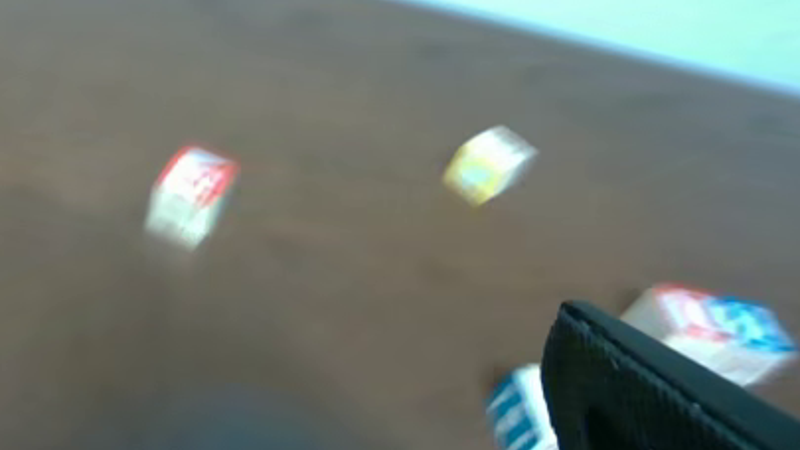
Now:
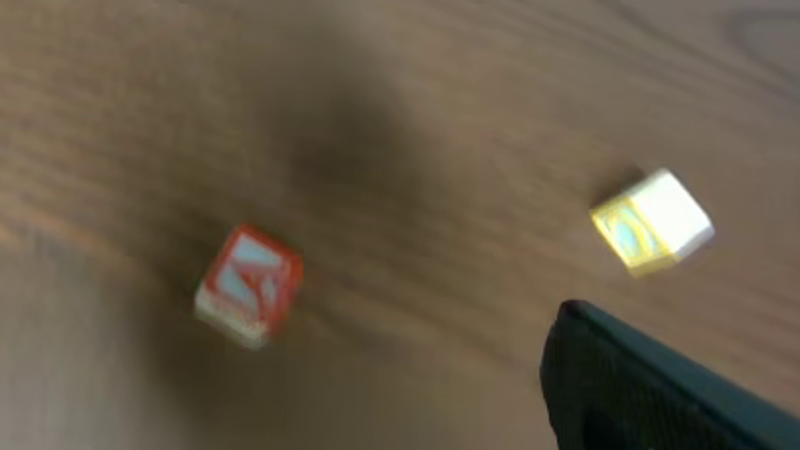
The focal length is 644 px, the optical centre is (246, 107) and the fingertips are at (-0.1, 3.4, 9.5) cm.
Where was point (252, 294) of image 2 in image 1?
[192, 189]
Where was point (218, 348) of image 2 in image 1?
[165, 254]
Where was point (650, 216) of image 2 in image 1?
[487, 152]
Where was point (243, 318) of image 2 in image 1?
[186, 210]
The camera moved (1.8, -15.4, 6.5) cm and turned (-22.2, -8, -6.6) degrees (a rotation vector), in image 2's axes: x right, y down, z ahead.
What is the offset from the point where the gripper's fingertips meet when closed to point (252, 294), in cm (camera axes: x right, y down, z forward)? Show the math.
Same point in image 1: (192, 189)
Lens distortion: small
Without the rotation = (192, 189) rotated by (22.2, 8, 6.6) degrees = (288, -66)
Shift in y = -66 - 294 = -360 px
Pixels from centre = -66 - 107 = -173 px
Depth = (focal length * move down - pixels from centre * move ahead) / shift = (644 * (-15.4) - (-173) * 6.5) / (-360) = (-9917.6 - (-1124.5)) / (-360) = -8793.1 / (-360) = 24.4 cm
Right of the camera = (x - centre x) * depth / focal length = (252 - 246) * 24.4 / 644 = 0.2 cm
Down from the camera = (y - centre y) * depth / focal length = (294 - 107) * 24.4 / 644 = 7.1 cm
Offset = (right, down, depth) - fingertips = (0.2, 7.1, 24.4) - (-0.1, 3.4, 9.5) = (0.3, 3.7, 14.9) cm
Between the fingers? no
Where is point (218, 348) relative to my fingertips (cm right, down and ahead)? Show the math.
Same point in image 1: (165, 254)
Lens distortion: small
Without the rotation = (165, 254) rotated by (22.2, 8, 6.6) degrees = (255, -4)
Shift in y = -4 - 348 = -352 px
Pixels from centre = -4 - 107 = -111 px
Depth = (focal length * move down - pixels from centre * move ahead) / shift = (644 * (-15.4) - (-111) * 6.5) / (-352) = (-9917.6 - (-721.5)) / (-352) = -9196.1 / (-352) = 26.1 cm
Right of the camera = (x - centre x) * depth / focal length = (218 - 246) * 26.1 / 644 = -1.1 cm
Down from the camera = (y - centre y) * depth / focal length = (348 - 107) * 26.1 / 644 = 9.8 cm
Offset = (right, down, depth) - fingertips = (-1.1, 9.8, 26.1) - (-0.1, 3.4, 9.5) = (-1.0, 6.4, 16.6) cm
Between the fingers? no
